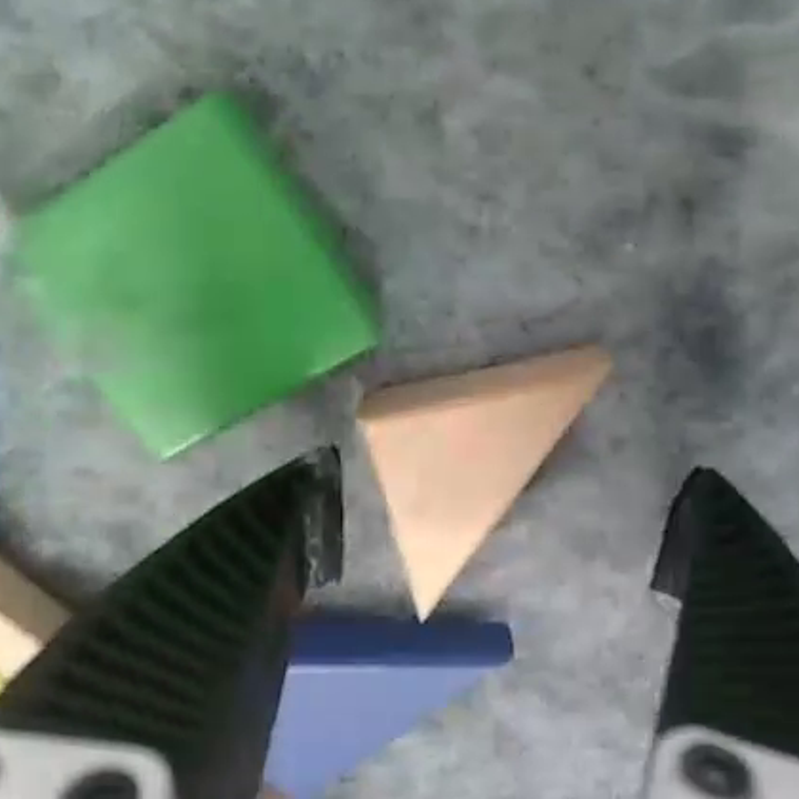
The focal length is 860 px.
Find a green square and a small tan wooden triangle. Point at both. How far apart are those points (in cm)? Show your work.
Green square: at (193, 272), depth: about 10.3 cm
Small tan wooden triangle: at (472, 436), depth: about 11.2 cm
Gap in the image plane: about 4.0 cm
Depth gap = 11.2 - 10.3 = 0.9 cm
Total distance = sqrt(gap in the image plane^2 + depth gap^2) = sqrt(4.0^2 + 0.9^2) = 4.1 cm
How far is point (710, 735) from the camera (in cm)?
7.3
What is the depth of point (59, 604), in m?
0.14
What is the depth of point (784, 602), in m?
0.09
